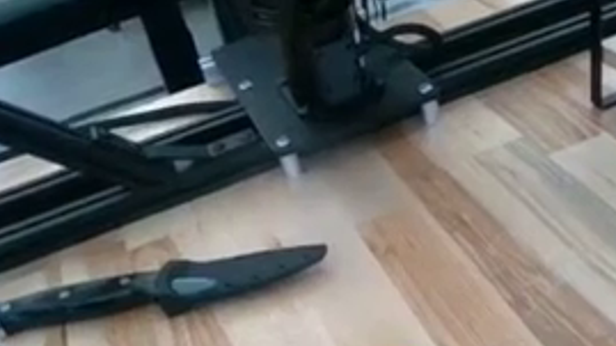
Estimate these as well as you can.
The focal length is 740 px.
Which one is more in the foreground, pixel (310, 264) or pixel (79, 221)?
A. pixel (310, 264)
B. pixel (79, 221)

A

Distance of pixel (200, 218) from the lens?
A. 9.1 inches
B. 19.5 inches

B

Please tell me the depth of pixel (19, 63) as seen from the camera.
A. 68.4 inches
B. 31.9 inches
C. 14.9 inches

B

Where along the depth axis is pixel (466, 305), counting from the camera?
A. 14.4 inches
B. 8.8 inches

A

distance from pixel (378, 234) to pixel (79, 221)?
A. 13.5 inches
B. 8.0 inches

B

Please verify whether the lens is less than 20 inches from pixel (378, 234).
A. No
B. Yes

B

